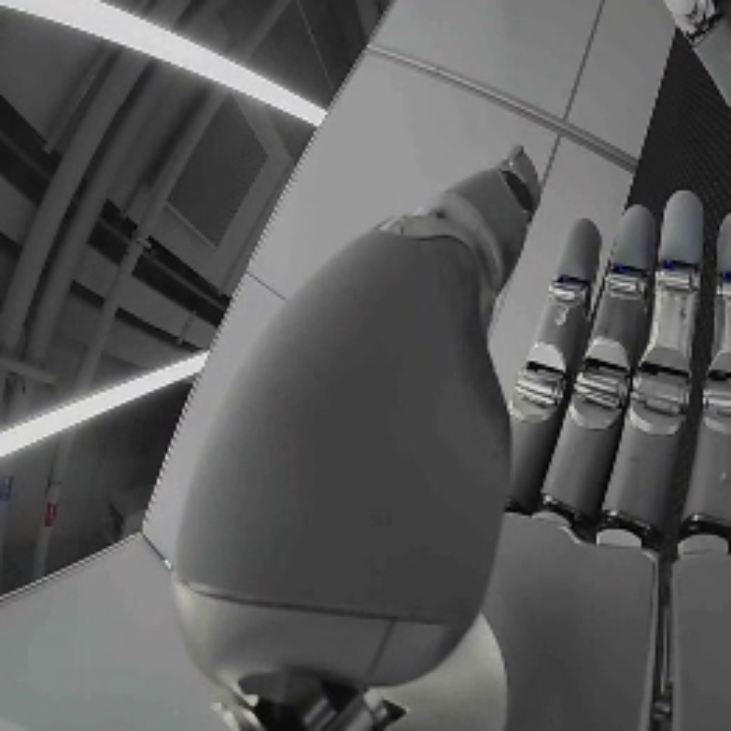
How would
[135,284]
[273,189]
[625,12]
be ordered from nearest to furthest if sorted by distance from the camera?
[625,12] < [135,284] < [273,189]

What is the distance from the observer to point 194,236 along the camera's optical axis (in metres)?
2.828

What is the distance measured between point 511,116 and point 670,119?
0.907 m

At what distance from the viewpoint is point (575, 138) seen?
1.057 meters

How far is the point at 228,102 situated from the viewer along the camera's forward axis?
243.2 centimetres

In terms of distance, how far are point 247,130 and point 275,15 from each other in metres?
0.801

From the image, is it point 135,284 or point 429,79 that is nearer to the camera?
point 429,79

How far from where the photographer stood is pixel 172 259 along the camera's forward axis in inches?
108.05

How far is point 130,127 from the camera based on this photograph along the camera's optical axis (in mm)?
1721

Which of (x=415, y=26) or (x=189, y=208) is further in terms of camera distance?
(x=189, y=208)

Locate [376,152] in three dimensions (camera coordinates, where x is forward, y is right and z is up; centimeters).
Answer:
(126.4, 2.3, 59.5)

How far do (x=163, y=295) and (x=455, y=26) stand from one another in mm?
2549

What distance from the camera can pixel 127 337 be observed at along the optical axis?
8.714ft

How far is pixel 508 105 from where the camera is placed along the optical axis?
3.741 feet

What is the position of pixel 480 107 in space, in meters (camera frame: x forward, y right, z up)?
(1.171, 0.383, 0.727)

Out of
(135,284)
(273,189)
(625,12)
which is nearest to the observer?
(625,12)

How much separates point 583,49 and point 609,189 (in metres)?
0.515

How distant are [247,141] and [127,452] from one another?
2.242m

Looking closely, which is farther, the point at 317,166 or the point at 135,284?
the point at 135,284

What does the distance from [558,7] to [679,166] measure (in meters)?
1.337

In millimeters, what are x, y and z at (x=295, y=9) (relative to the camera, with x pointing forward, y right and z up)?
(2476, -670, 2161)

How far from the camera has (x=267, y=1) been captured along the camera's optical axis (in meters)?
2.321

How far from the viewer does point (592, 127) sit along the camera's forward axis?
104.0cm
